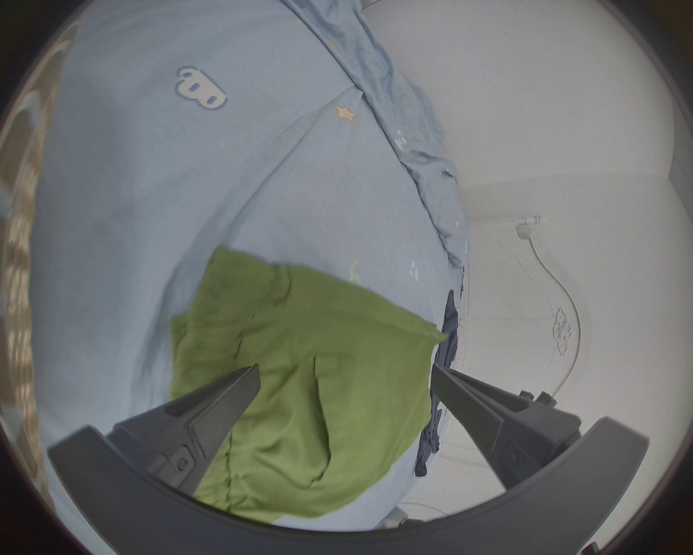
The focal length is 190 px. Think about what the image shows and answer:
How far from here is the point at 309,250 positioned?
16.5cm

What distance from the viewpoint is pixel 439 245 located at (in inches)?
22.98

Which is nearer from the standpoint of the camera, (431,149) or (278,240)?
(278,240)

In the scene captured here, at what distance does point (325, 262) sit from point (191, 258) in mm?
113

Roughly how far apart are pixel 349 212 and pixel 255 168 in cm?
11.5

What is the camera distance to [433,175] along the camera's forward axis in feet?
1.392

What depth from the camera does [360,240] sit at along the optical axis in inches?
8.96

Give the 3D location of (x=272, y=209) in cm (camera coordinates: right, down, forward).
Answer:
(-5.8, -5.4, 13.7)

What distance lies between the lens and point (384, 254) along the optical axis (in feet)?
0.889

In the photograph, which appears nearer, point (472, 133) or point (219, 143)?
point (219, 143)

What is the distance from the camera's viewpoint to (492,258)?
0.945 meters

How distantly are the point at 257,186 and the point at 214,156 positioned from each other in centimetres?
3.8

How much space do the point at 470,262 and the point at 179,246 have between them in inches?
50.31

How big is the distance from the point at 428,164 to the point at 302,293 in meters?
0.453

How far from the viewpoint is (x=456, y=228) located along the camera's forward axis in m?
0.581

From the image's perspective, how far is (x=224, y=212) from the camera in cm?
10.7

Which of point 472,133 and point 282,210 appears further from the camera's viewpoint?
point 472,133

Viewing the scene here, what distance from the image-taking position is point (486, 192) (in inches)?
48.26

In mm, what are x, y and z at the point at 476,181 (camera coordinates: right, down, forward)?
(1098, -813, 1282)

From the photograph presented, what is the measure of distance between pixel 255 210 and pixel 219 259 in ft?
0.151

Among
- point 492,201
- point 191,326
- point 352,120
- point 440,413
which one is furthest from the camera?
point 492,201

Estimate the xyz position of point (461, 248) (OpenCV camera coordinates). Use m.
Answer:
(0.462, -0.119, 0.675)

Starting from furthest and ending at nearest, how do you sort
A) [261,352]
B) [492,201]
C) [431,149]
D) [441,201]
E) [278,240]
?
[492,201] > [441,201] > [431,149] > [278,240] > [261,352]
